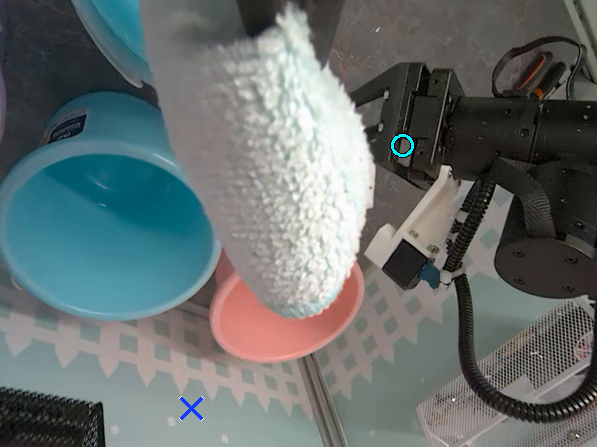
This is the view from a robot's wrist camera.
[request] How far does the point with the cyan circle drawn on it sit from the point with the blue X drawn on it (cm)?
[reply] 56 centimeters
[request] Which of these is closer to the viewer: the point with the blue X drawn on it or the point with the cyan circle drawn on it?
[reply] the point with the cyan circle drawn on it
